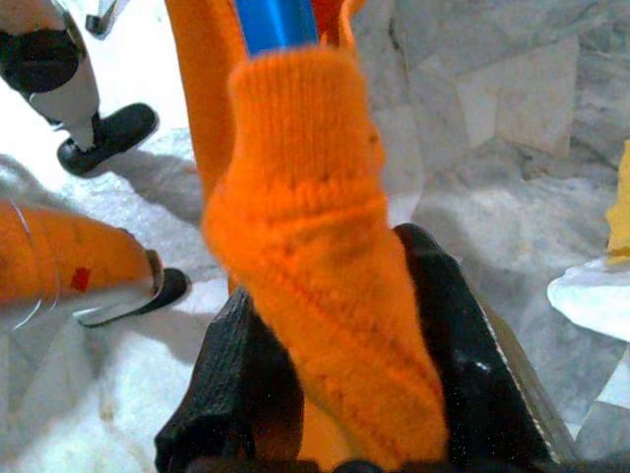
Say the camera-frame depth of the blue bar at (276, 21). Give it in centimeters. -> roughly 6.5 centimeters
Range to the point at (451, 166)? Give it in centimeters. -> roughly 88.9 centimeters
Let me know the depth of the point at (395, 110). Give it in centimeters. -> roughly 87.7 centimeters
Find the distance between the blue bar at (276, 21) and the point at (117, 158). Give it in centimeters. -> roughly 77.6 centimeters
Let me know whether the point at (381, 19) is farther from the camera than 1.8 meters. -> nope
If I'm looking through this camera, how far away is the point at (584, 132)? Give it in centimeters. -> roughly 97.0 centimeters
